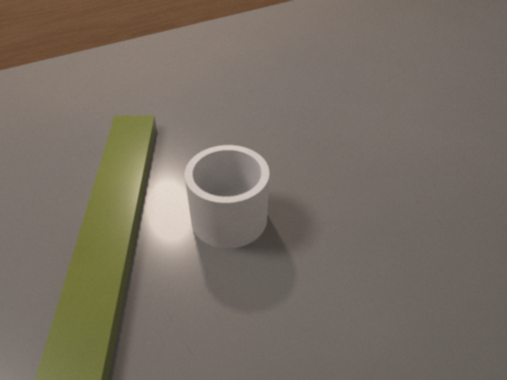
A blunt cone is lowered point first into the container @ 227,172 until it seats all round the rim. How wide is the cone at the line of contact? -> About 1.5 inches.
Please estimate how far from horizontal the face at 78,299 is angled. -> About 0°.
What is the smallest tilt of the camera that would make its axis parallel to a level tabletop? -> About 45°.
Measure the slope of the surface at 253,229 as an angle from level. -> About 89°.
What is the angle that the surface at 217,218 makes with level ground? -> About 89°.
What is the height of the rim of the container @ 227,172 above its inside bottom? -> About 1.2 inches.
